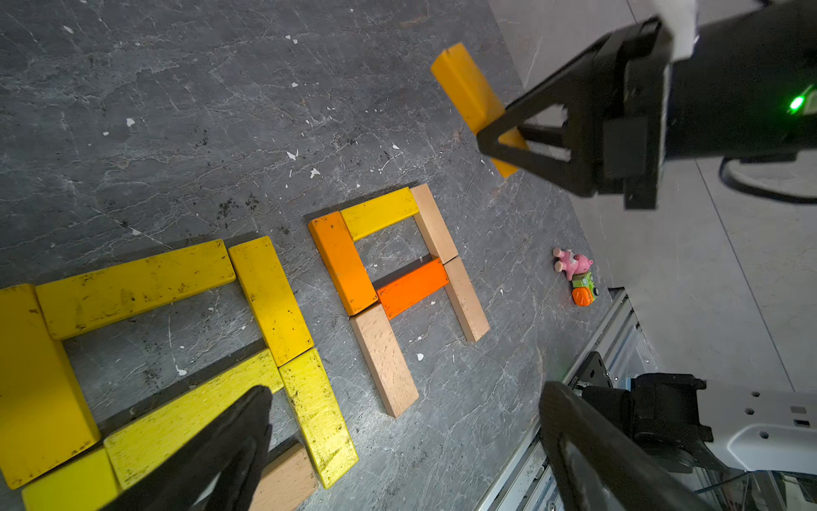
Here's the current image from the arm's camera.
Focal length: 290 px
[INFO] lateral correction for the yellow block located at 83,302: Left by 18.5cm
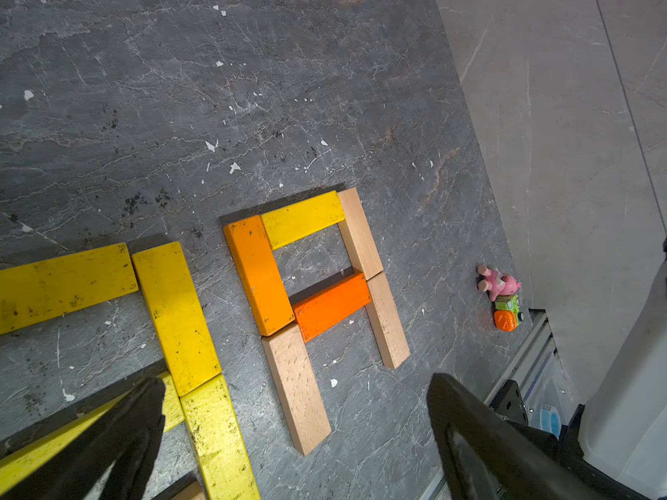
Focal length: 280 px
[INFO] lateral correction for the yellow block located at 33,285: Left by 14.0cm
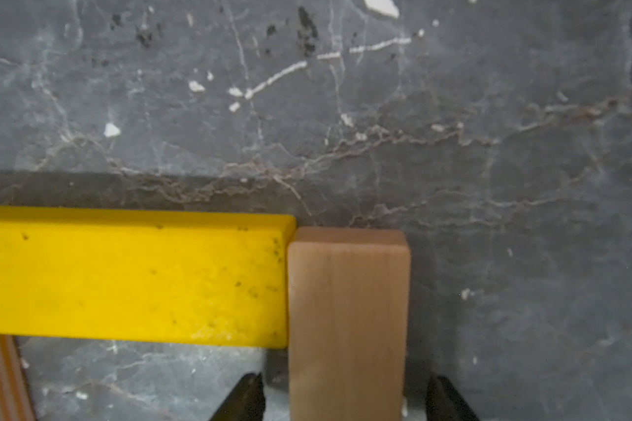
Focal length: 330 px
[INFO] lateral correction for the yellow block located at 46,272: Left by 7.6cm
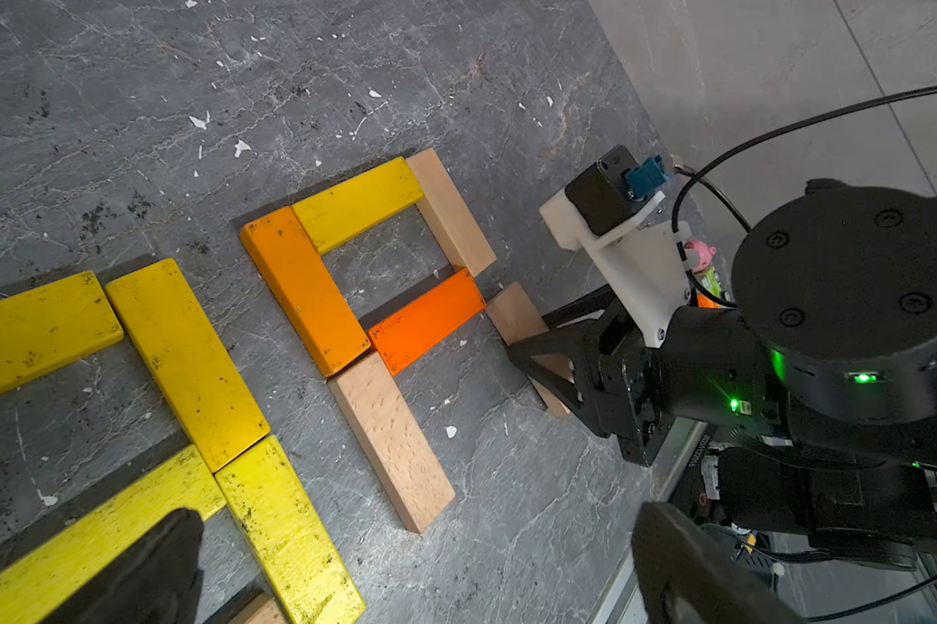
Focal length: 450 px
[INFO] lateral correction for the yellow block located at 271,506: Left by 6.7cm
